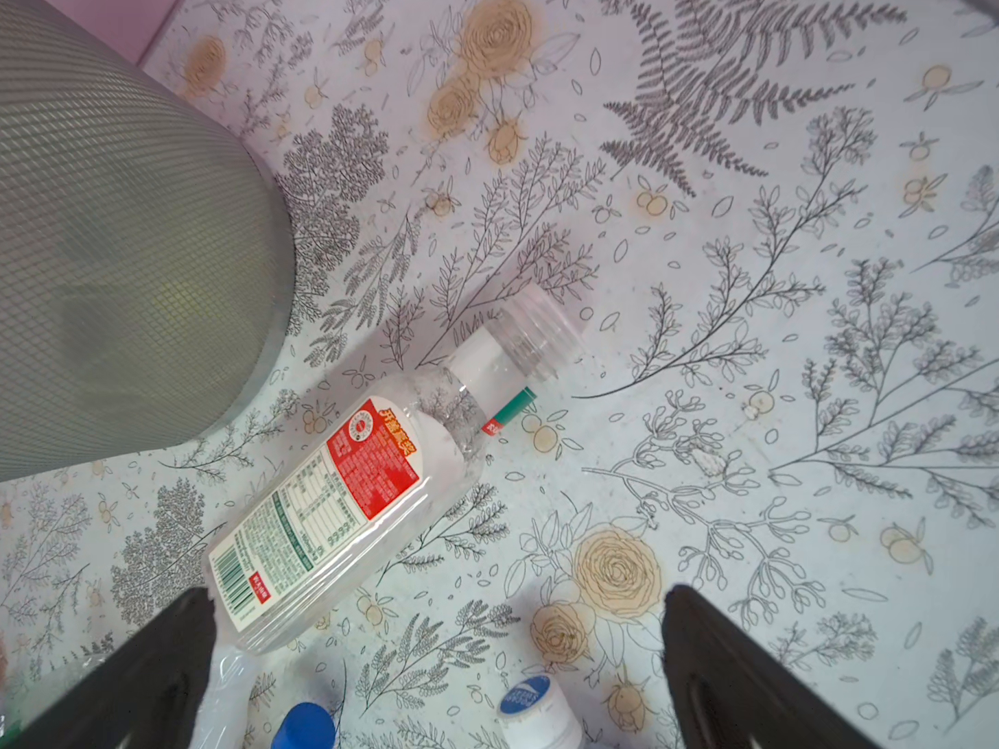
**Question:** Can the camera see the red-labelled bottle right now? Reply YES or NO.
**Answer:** YES

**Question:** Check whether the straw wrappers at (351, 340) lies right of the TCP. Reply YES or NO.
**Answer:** no straw wrappers visible

